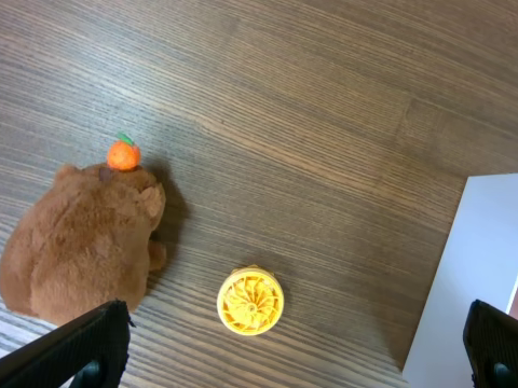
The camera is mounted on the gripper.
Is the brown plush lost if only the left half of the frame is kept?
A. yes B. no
B.
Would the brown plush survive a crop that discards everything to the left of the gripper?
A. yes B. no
B.
